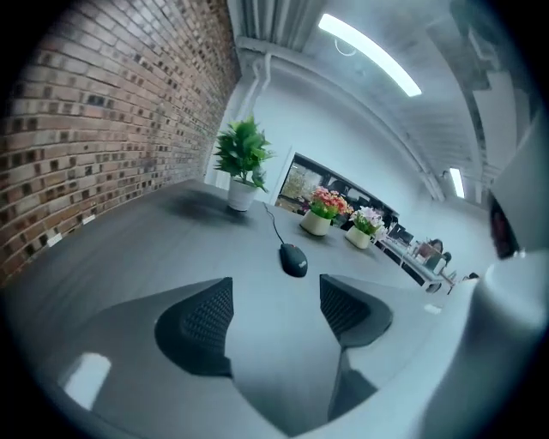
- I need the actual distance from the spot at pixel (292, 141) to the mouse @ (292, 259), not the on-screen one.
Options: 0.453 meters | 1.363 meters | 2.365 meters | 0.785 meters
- 2.365 meters
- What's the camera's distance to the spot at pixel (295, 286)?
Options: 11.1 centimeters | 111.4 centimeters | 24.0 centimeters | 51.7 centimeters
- 24.0 centimeters
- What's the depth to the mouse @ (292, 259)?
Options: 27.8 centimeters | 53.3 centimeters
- 27.8 centimeters
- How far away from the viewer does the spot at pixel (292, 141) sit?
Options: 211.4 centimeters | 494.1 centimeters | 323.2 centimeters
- 211.4 centimeters
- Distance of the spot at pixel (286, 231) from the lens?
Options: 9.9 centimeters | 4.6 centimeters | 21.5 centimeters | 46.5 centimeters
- 46.5 centimeters
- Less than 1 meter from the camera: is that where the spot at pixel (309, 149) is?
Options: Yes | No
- No
